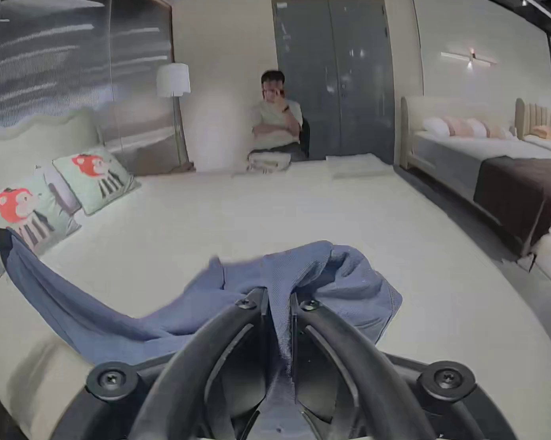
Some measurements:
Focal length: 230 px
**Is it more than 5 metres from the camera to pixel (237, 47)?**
no

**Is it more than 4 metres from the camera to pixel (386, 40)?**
no

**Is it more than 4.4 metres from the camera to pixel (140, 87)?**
no

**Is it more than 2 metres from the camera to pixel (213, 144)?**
yes

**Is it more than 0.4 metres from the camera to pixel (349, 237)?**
yes

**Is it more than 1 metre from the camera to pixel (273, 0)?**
yes

